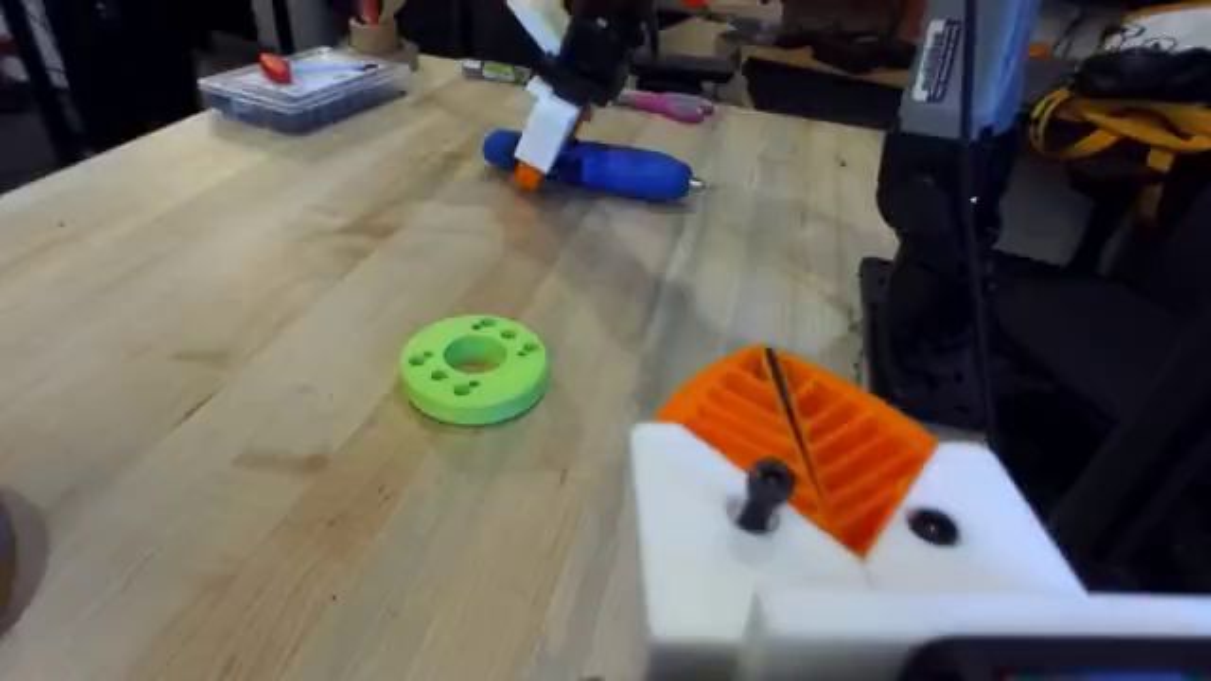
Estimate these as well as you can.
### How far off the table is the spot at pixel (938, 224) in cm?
10.8 cm.

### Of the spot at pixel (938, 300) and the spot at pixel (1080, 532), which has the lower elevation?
The spot at pixel (938, 300).

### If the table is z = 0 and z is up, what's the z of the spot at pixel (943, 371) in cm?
1.8 cm.

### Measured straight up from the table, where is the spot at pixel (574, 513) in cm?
0.0 cm.

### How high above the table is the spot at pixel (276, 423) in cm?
0.0 cm.

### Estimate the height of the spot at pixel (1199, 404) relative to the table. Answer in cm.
14.8 cm.

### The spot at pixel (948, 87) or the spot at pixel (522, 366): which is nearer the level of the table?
The spot at pixel (522, 366).

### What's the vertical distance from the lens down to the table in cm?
27.6 cm.

